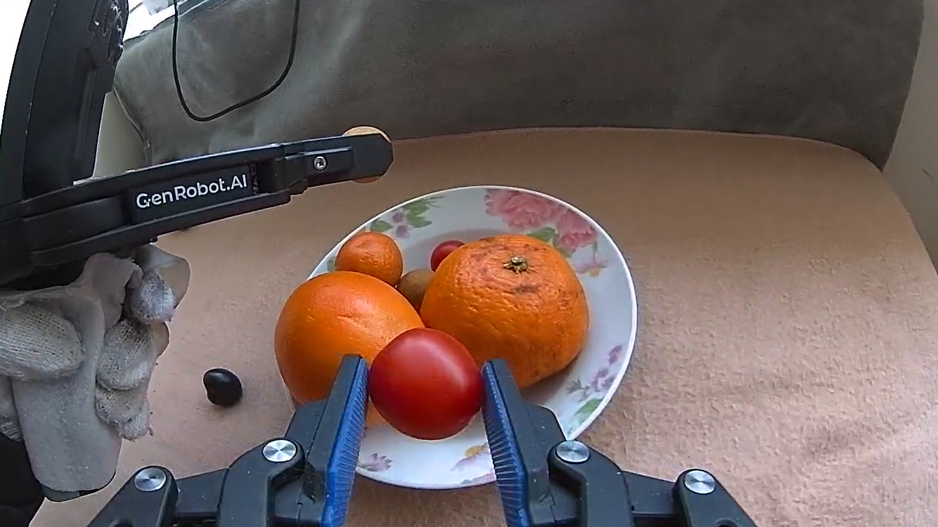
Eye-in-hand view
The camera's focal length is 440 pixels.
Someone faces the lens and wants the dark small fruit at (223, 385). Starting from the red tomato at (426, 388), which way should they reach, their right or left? Right.
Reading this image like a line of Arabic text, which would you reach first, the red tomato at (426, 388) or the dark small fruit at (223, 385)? The red tomato.
